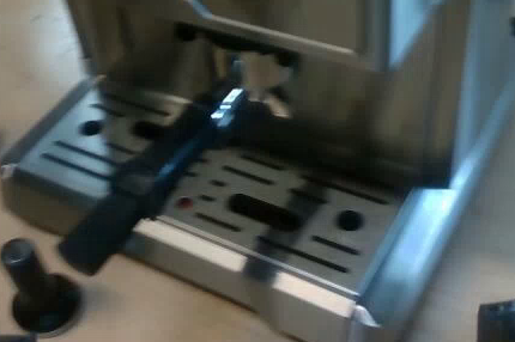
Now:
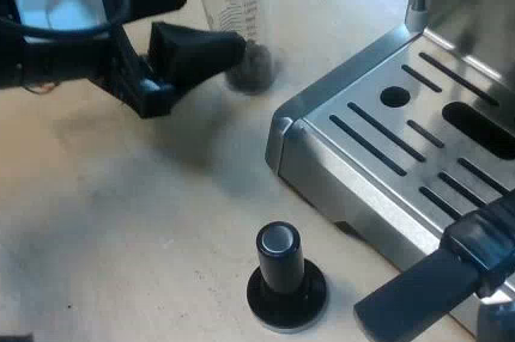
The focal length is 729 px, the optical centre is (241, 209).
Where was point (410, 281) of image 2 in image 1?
[94, 219]
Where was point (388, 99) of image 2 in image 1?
[86, 131]
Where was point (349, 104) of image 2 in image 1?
[55, 142]
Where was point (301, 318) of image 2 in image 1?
[62, 320]
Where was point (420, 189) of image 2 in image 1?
hidden
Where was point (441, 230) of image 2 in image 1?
hidden
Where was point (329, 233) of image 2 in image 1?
hidden
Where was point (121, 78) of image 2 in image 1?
out of view
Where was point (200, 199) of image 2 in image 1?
out of view
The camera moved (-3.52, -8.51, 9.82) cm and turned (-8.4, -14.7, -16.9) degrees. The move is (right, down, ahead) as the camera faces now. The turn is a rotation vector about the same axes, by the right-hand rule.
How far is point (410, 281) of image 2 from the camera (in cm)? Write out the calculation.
Same point in image 1: (94, 219)
Lens distortion: small
With the camera's turn undone = (94, 219) rotated by (8.4, 14.7, 16.9) degrees = (299, 98)
Disparity in y = 98 - 281 = -183 px
Pixels from centre = 98 - 209 = -111 px
Depth = (focal length * move down - pixels from centre * move ahead) / disparity = (729 * (-8.51) - (-111) * 9.82) / (-183) = (-6203.79 - (-1090.02)) / (-183) = -5113.77 / (-183) = 27.9 cm
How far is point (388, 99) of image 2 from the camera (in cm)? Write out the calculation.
Same point in image 1: (86, 131)
Lens distortion: small
With the camera's turn undone = (86, 131) rotated by (8.4, 14.7, 16.9) degrees = (317, 9)
Disparity in y = 9 - 99 = -90 px
Pixels from centre = 9 - 209 = -200 px
Depth = (focal length * move down - pixels from centre * move ahead) / disparity = (729 * (-8.51) - (-200) * 9.82) / (-90) = (-6203.79 - (-1964)) / (-90) = -4239.79 / (-90) = 47.1 cm
